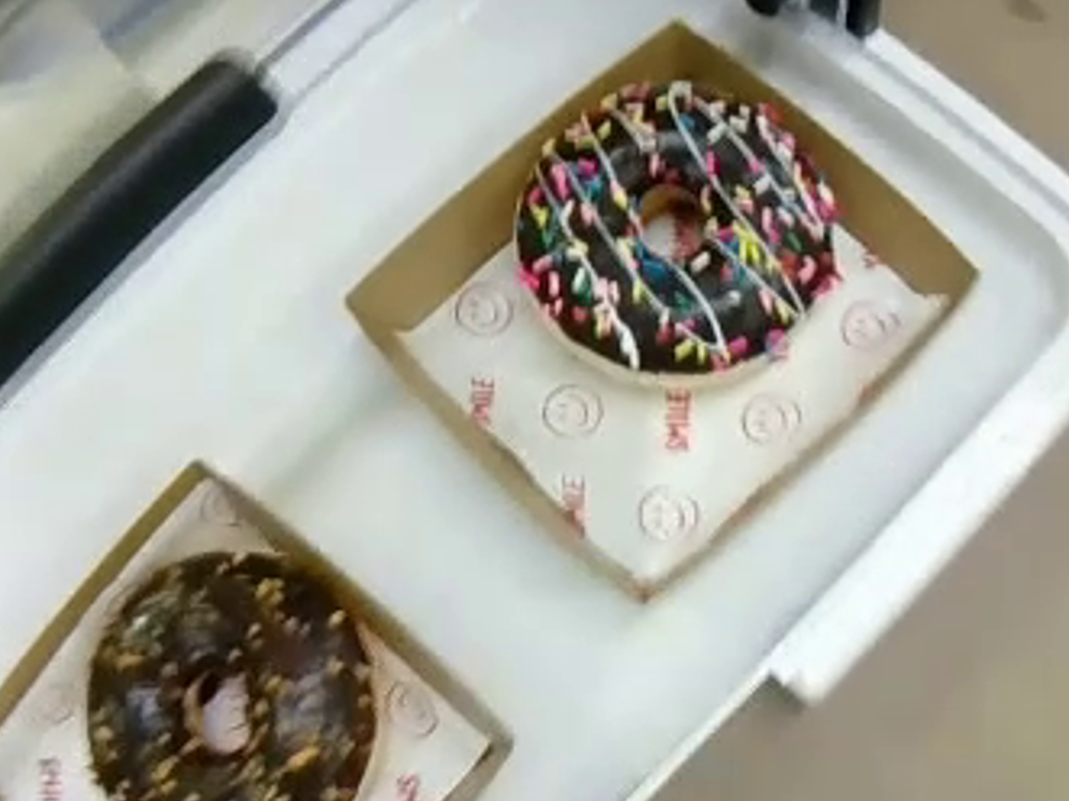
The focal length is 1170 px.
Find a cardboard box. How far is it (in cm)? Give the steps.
Position in the image: (460, 240)
Endpoints: (490, 470), (828, 132)
Size in the image = sqrt((828 - 490)**2 + (470 - 132)**2) = 478 px
Physical size ~ 14.6 cm
Depth = focal length * physical size / size in the image = 1170 * 14.6 / 478 = 35.7 cm
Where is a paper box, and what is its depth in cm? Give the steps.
Position in the image: (641, 469)
Endpoints: (490, 470), (828, 132)
Size in the image = sqrt((828 - 490)**2 + (470 - 132)**2) = 478 px
Physical size ~ 14.6 cm
Depth = focal length * physical size / size in the image = 1170 * 14.6 / 478 = 35.7 cm
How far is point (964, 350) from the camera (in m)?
0.340
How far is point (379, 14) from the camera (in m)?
0.197
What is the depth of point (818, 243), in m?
0.328
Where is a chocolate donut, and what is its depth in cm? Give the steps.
Position in the image: (705, 305)
Endpoints: (584, 118), (768, 351)
Size in the image = sqrt((768 - 584)**2 + (351 - 118)**2) = 297 px
Physical size ~ 8.9 cm
Depth = focal length * physical size / size in the image = 1170 * 8.9 / 297 = 35.1 cm
